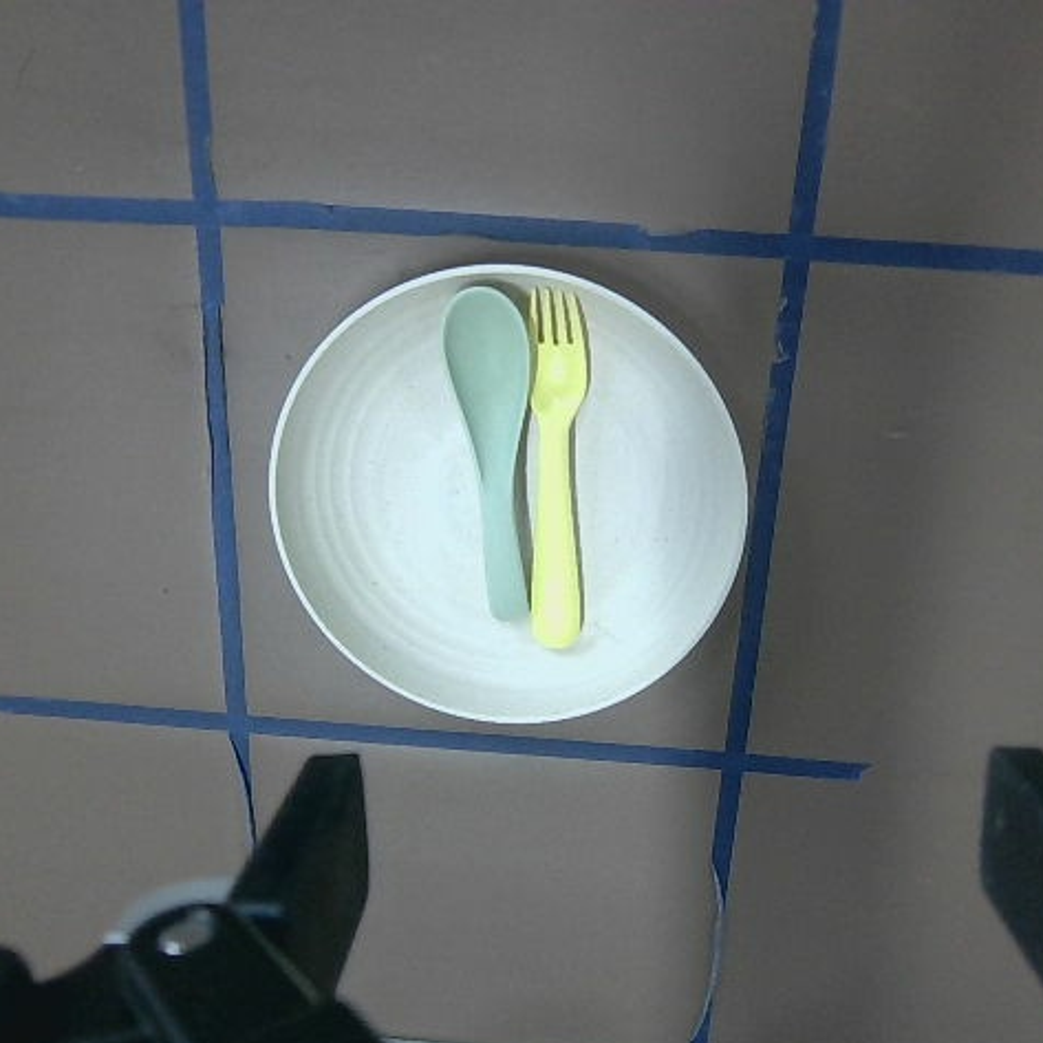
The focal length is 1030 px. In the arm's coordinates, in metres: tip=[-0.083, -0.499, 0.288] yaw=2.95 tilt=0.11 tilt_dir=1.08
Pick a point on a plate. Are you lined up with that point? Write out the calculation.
Plate: pixel (380, 519)
Going straight down, the gripper lands at: (662, 405)
Error right in the picture ≈ -0.125 m
Error up in the picture ≈ -0.052 m
Picture right, in the arm's axes = (cos(yaw), sin(yaw)) = (cos(2.95), sin(2.95)) = (-0.982, 0.190)
Picture up, in the arm's axes = (-sin(yaw), cos(yaw)) = (-0.190, -0.982)
Move = error right × picture right + error up × picture up = -0.125 × (-0.982, 0.190) + (-0.052) × (-0.190, -0.982) = (0.133, 0.027) m
Target = tip + move = (-0.083, -0.499) + (0.133, 0.027) = (0.050, -0.472) m
Length of the move = √(0.133² + 0.027²) = 0.136 m
Lined up (within 0.02 m)? 0.136 ≥ 0.02, so no
